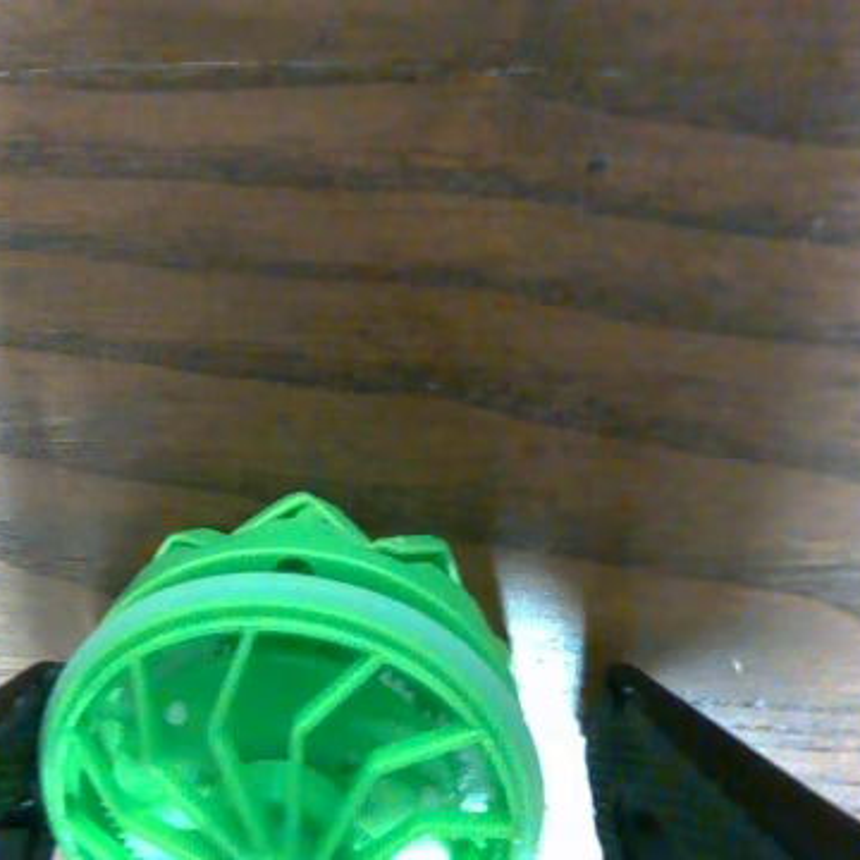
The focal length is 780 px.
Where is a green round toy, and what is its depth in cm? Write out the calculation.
Location: (285, 725)
Edge pixels: (60, 677), (510, 677)
Span in pixels = 510 - 60 = 450 px
Real span ≈ 4.2 cm
Distance = focal length · real span / span in pixels = 780 · 4.2 / 450 = 7.3 cm
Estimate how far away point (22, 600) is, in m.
0.101
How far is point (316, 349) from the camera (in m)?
0.087
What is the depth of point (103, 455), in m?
0.094
